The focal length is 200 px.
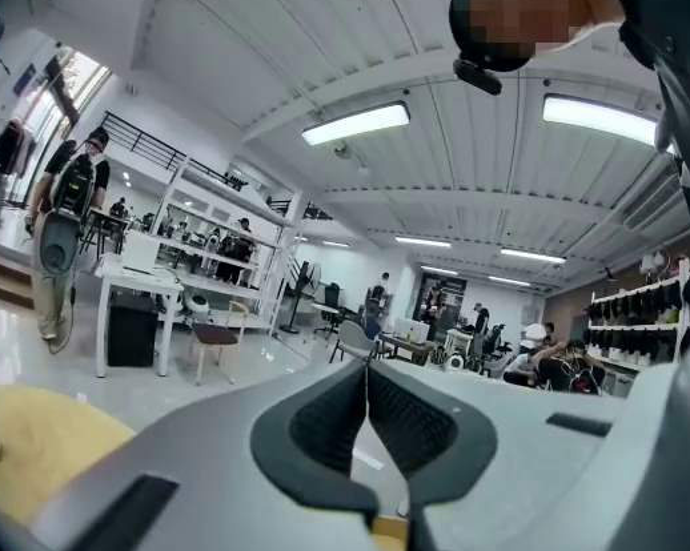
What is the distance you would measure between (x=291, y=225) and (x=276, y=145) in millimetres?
1365

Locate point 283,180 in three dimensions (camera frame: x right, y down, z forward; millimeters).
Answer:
(-1155, -1723, 3406)

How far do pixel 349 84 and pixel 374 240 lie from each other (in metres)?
3.809

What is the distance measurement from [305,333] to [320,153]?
10.759 feet

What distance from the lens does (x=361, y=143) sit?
7.445ft

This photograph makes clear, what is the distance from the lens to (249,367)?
2.009 m

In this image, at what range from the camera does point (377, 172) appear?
9.292 feet

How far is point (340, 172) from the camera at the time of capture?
10.286 feet

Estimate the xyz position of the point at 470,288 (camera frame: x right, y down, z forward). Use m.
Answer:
(3.615, 0.403, 5.157)

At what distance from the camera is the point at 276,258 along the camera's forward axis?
361.9 centimetres

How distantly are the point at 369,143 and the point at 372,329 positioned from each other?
260.0 cm

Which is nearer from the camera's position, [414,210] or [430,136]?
[430,136]

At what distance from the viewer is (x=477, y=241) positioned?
4044 millimetres

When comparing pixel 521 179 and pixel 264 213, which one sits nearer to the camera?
pixel 521 179

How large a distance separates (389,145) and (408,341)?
8.284 feet

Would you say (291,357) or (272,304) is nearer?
(291,357)

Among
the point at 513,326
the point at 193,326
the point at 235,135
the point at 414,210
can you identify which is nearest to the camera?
the point at 193,326

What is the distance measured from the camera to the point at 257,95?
176.8 cm

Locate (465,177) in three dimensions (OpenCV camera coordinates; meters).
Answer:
(1.605, -1.316, 2.240)

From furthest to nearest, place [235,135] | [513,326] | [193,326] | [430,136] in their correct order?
1. [513,326]
2. [235,135]
3. [430,136]
4. [193,326]

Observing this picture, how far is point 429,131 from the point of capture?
1.721m

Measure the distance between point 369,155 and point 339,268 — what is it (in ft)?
11.273

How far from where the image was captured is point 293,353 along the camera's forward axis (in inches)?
111.21
